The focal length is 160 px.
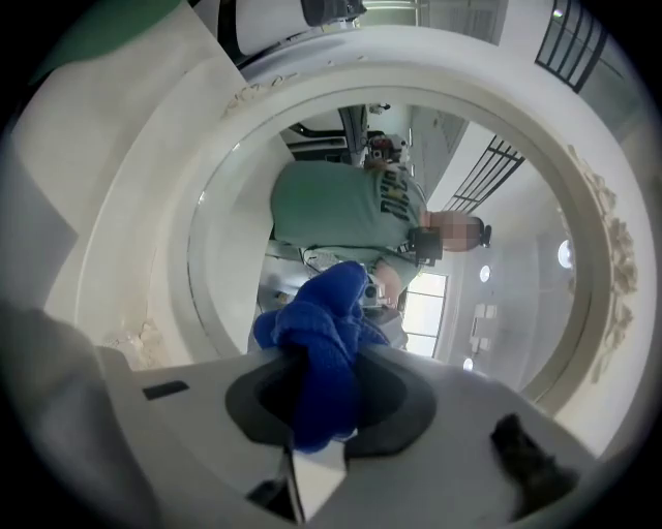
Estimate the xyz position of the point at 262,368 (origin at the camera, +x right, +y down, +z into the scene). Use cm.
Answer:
(-3.4, 5.1, 6.4)

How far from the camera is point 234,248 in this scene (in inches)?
17.50

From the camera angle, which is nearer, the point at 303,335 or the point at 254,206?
the point at 303,335

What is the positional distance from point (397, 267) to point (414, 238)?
0.14 metres

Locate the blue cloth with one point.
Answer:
[316, 321]

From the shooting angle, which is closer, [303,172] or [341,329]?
[341,329]

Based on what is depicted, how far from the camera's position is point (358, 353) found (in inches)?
3.49

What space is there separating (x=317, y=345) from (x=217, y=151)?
0.31m

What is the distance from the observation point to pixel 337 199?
59.4cm

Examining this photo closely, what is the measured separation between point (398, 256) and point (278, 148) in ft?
2.25

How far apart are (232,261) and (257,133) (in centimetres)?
37.2

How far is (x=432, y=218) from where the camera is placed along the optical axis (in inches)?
24.39

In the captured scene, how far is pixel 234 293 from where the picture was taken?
1.545 feet

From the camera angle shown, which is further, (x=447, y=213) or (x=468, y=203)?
(x=468, y=203)

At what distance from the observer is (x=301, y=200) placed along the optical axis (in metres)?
0.61

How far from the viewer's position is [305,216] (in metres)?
0.62

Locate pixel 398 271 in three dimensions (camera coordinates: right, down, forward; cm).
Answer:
(27.6, 3.0, 62.0)

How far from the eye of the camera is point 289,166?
64.2 centimetres
